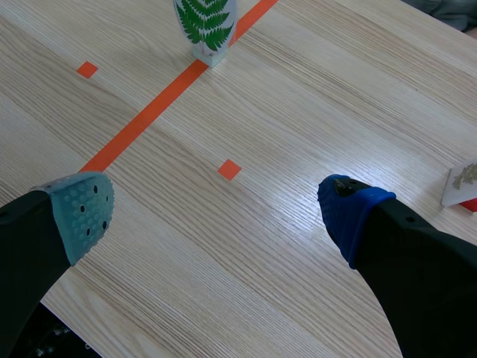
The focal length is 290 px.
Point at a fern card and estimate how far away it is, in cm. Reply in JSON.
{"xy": [207, 22], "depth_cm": 30.6}
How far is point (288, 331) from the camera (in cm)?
27.1
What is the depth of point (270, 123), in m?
0.349
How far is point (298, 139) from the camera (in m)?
0.345
